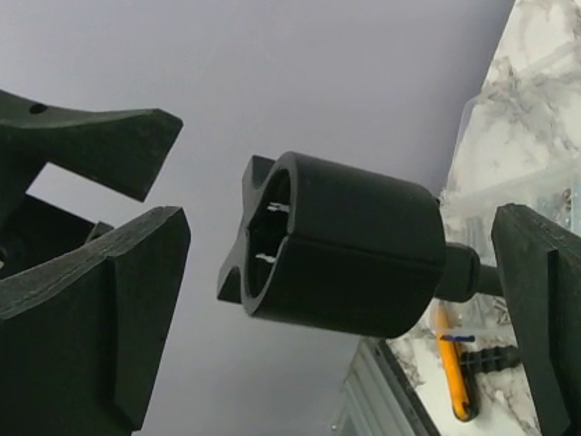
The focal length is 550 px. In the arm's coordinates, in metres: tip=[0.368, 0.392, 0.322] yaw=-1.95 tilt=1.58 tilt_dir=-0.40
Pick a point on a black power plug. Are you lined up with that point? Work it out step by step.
Black power plug: at (331, 263)
Spot straight below the gripper: right of the picture
Offset right in the picture ~ 0.003 m
Offset up in the picture ~ -0.016 m
Picture right, in the arm's axes = (cos(yaw), sin(yaw)) = (cos(-1.95), sin(-1.95)) = (-0.370, -0.929)
Picture up, in the arm's axes = (-sin(yaw), cos(yaw)) = (0.929, -0.370)
Move = offset right * picture right + offset up * picture up = 0.003 * (-0.370, -0.929) + (-0.016) * (0.929, -0.370) = (-0.016, 0.003) m
Goal = tip + move = (0.368, 0.392) + (-0.016, 0.003) = (0.352, 0.395) m
Length of the move = sqrt((-0.016)**2 + 0.003**2) = 0.016 m
Lined up (within 0.02 m)? 0.016 < 0.02, so yes
